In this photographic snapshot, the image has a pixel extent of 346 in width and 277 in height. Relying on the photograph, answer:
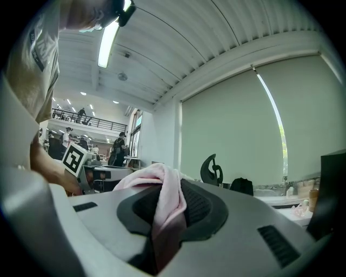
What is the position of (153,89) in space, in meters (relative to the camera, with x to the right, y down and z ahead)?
(-0.609, -1.433, 2.137)

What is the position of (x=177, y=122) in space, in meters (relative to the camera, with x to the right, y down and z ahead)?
(0.096, -0.395, 1.918)

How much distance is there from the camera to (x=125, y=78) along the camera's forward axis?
1.256 m

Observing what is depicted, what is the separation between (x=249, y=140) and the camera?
2.927 ft

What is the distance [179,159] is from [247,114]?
1.493 m

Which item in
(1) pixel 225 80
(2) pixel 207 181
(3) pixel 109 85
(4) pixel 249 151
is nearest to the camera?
(2) pixel 207 181

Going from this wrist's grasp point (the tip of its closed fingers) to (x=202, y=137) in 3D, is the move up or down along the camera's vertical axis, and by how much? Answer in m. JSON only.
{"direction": "up", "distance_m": 0.069}

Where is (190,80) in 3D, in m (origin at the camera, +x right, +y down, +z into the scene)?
(0.371, -1.326, 1.590)

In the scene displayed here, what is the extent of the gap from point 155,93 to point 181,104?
0.903 metres

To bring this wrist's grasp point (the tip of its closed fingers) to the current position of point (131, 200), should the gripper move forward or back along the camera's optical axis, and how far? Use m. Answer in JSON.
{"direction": "back", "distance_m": 0.051}

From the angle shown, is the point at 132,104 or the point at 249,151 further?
the point at 132,104

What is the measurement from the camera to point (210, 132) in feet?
4.537

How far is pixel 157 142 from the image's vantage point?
2291 mm

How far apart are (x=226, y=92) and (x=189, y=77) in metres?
0.898

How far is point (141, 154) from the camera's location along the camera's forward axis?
3.170m

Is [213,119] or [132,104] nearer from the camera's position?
[213,119]

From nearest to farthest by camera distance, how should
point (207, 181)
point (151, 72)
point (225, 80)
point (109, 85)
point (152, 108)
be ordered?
1. point (207, 181)
2. point (225, 80)
3. point (151, 72)
4. point (109, 85)
5. point (152, 108)

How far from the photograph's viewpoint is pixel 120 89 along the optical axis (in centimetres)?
206.4

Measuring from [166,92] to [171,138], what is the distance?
55.53 inches

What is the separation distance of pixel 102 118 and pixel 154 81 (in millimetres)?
6910

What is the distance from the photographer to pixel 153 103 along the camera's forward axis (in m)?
2.852

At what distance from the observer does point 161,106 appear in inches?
100.07

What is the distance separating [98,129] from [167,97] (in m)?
7.260

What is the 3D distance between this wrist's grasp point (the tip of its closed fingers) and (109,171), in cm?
16.4

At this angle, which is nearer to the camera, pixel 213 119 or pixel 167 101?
pixel 213 119

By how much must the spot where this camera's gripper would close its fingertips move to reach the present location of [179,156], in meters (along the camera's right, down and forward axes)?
(0.118, 0.329, 1.645)

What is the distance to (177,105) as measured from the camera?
2026 millimetres
